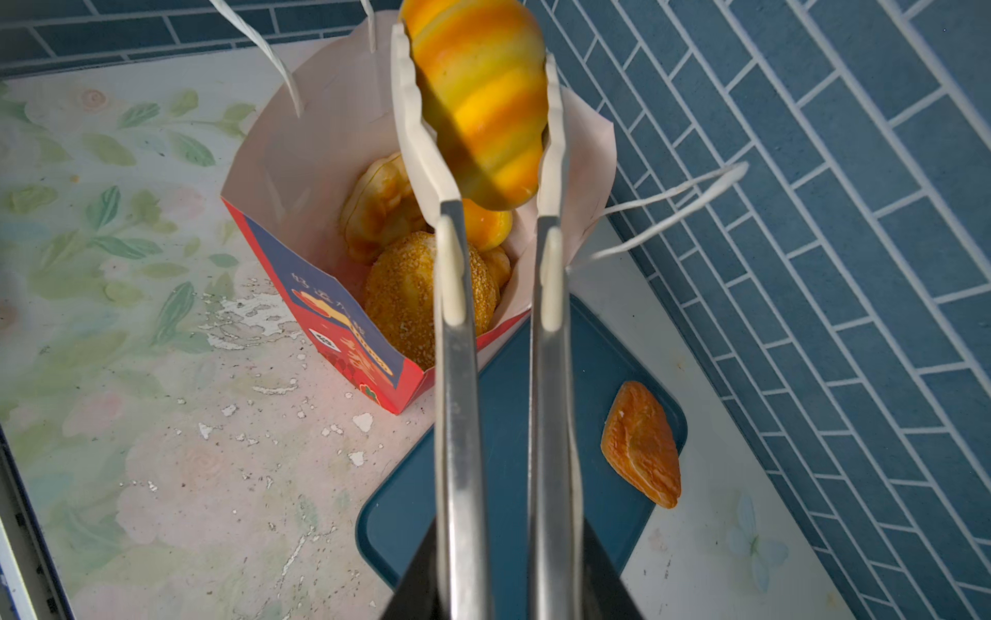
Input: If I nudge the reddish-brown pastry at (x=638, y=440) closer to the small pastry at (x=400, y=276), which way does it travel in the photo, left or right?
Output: left
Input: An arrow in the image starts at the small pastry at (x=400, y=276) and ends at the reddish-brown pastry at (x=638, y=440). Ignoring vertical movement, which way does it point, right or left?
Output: right
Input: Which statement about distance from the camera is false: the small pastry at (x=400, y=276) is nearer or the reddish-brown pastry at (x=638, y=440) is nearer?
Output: the reddish-brown pastry is nearer
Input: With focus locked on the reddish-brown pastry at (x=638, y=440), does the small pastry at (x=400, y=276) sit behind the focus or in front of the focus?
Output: in front of the focus
